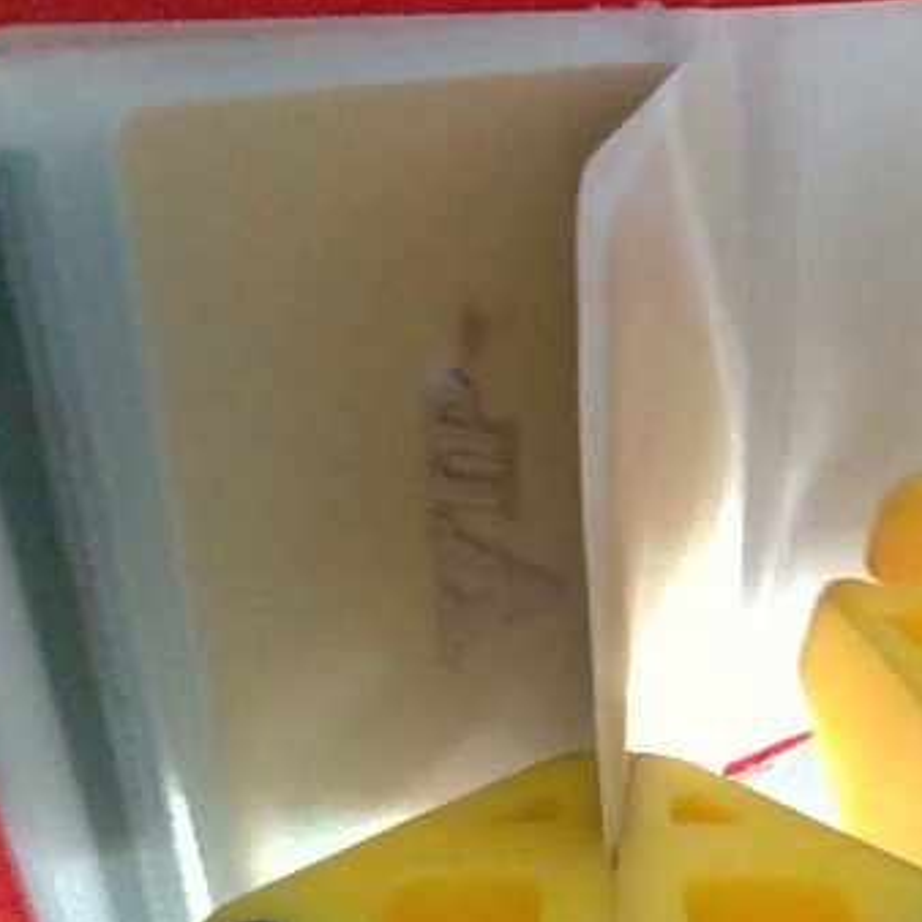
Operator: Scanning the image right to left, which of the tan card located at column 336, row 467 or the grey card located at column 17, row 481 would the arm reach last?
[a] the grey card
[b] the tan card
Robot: [a]
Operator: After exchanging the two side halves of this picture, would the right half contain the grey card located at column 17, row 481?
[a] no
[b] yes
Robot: [b]
